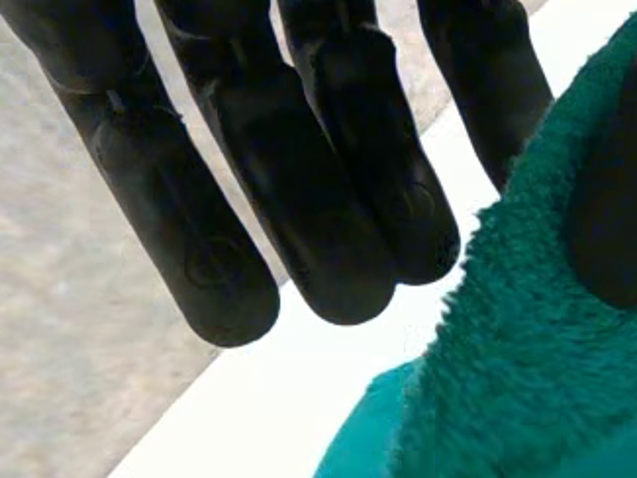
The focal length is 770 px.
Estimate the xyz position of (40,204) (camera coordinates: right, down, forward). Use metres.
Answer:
(-0.191, -0.022, 0.576)

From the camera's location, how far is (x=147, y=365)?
605 mm

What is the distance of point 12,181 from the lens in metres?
0.570

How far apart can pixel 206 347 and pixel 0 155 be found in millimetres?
197

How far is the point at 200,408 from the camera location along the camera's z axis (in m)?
0.575

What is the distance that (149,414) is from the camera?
1.988ft

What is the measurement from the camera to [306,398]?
0.470 meters

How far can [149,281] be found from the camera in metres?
0.607

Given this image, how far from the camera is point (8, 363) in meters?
0.564

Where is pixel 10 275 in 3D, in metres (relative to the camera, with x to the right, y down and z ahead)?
(-0.209, 0.027, 0.566)

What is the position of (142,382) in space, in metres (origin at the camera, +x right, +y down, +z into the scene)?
(-0.133, 0.111, 0.603)

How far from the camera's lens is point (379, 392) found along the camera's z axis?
0.336 m

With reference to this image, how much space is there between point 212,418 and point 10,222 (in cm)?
19.2

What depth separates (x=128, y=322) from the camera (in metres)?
0.598
